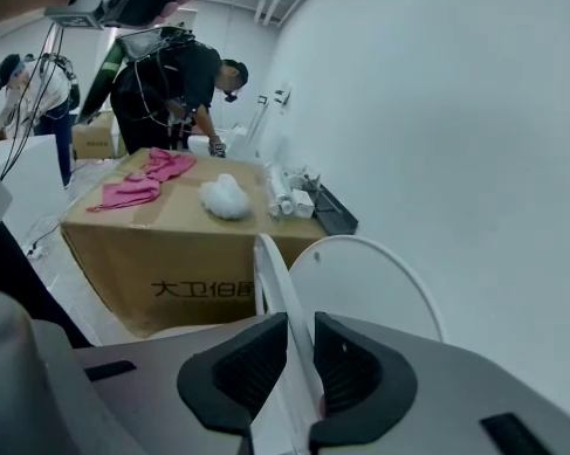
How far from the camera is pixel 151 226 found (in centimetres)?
35.0

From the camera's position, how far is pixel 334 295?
0.801 ft

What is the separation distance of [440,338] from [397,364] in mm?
133

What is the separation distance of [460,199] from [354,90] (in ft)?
1.890

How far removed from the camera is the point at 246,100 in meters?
2.672

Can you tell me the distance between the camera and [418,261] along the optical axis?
33.1 cm

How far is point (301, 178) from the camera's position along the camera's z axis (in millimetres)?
709

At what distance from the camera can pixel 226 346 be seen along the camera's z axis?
6.9 centimetres

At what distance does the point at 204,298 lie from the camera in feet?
1.740

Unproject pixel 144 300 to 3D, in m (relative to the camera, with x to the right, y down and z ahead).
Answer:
(-0.456, 0.231, 0.470)

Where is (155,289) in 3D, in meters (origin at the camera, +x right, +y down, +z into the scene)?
(-0.391, 0.184, 0.454)

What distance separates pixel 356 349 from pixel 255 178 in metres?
0.742

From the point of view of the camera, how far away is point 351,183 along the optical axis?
56.5 cm

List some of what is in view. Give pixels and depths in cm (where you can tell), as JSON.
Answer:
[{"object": "lid", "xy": [368, 281], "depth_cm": 20.7}, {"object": "raised toilet seat", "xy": [272, 276]}]

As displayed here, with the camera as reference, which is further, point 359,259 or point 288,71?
point 288,71

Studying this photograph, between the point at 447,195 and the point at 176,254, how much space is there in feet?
2.061

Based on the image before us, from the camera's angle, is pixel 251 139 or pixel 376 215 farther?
pixel 251 139

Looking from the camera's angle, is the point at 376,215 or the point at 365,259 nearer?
the point at 365,259
